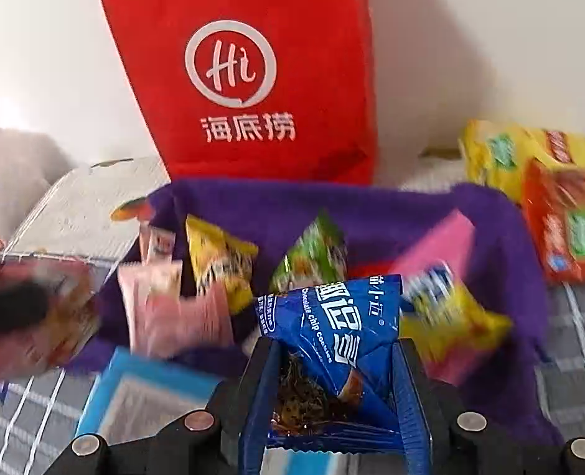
1. Checking: how far is the blue cookie pack near (328, 326) from my camera right now, in inches? Round it. Format: JSON
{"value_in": 5}
2. depth check: the spot at pixel (348, 135) beyond the spot at pixel (561, 365)? Format: JSON
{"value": true}
3. If I'm looking through this camera, how far away is the spot at pixel (549, 123), in inches? Round it. Format: JSON
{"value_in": 15}
4. So how far is the blue cookie pack near (328, 326) from the spot at pixel (340, 210), in inches? Round it. Format: JSON
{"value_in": 9}
5. From the camera, how far is the spot at pixel (554, 301), in inches? Round it. Format: JSON
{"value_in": 10}
6. Find the distance between the spot at pixel (432, 387) and the camera. I need it in inches. Round it. Format: JSON
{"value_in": 3}
7. Guess how far the spot at pixel (340, 210) is from the lens. I need it in inches. Round it. Format: JSON
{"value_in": 14}
